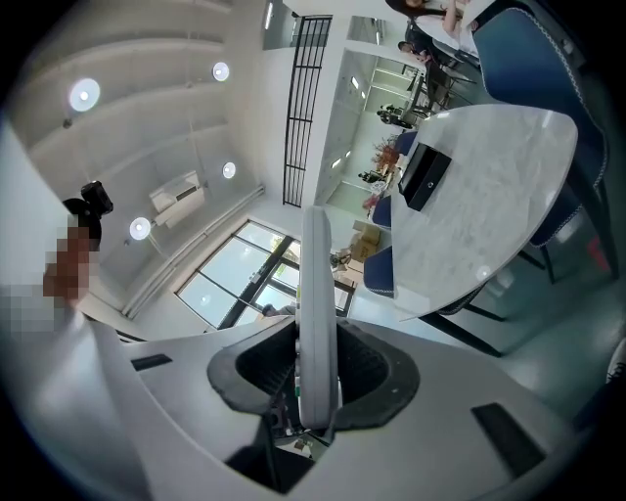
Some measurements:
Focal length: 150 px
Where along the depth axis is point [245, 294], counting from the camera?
3.5 m
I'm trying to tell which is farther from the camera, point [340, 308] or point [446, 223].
point [340, 308]
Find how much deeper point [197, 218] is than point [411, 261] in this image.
3.5 m
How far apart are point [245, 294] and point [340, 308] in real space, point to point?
2.5 m
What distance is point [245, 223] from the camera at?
5.0 m
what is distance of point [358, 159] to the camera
5.5 m
